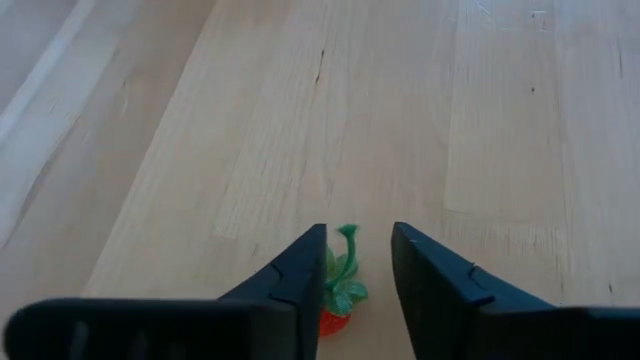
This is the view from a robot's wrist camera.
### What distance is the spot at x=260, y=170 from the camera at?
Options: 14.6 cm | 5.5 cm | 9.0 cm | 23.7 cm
14.6 cm

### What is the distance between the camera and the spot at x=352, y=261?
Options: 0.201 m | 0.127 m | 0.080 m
0.127 m

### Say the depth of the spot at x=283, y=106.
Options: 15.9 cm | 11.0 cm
15.9 cm

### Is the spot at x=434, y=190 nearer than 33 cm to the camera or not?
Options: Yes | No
Yes

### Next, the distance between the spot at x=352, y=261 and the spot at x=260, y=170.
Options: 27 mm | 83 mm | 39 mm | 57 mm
57 mm

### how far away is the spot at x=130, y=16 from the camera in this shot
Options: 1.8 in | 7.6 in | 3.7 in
7.6 in

